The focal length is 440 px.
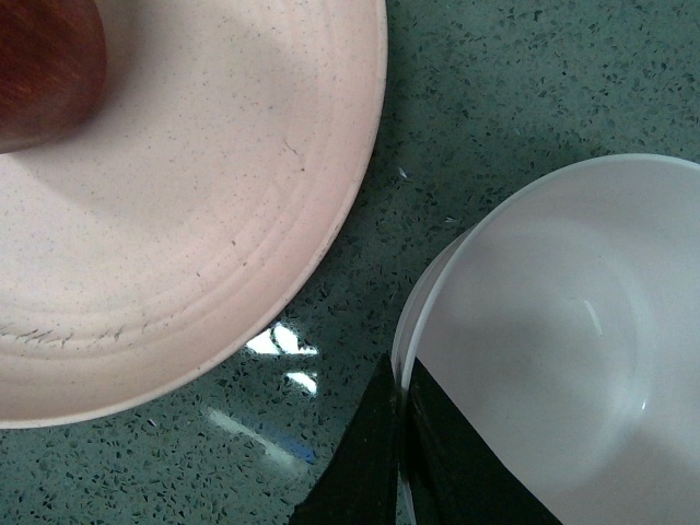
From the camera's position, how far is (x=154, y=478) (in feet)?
0.50

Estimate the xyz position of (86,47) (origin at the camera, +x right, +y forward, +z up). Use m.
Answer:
(-0.082, 0.134, 0.068)

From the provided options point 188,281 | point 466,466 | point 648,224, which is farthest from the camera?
point 188,281

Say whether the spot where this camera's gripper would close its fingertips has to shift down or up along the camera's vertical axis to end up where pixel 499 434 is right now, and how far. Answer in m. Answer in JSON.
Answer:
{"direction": "down", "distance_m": 0.034}

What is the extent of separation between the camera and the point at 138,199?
5.88 inches

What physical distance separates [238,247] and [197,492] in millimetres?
87

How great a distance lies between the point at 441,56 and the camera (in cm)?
15.1

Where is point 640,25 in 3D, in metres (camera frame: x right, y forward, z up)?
(0.101, 0.151, 0.085)

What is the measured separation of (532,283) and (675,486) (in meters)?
0.07

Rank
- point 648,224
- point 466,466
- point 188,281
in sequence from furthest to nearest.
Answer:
1. point 188,281
2. point 648,224
3. point 466,466

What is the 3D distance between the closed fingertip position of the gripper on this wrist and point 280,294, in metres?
0.04

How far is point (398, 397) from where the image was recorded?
0.09m

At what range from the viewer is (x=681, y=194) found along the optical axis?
0.11 m

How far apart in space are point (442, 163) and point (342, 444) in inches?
4.24

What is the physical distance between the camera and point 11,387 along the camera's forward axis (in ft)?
0.44

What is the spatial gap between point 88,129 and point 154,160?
0.03 m

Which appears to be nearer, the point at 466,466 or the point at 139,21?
the point at 466,466

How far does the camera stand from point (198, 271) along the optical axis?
147 mm

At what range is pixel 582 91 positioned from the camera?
15.1cm

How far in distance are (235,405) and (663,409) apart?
143mm

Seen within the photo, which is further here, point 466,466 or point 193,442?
point 193,442

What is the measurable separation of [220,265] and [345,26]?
85 millimetres

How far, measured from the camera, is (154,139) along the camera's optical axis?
149mm

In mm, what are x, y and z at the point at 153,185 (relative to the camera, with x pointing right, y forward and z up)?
(-68, 149, 28)

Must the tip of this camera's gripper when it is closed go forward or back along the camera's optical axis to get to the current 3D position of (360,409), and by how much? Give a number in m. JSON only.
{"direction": "back", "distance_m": 0.019}

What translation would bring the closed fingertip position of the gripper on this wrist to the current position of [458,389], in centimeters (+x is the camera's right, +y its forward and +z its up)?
(2.8, 4.3, -1.8)

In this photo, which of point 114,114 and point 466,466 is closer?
point 466,466
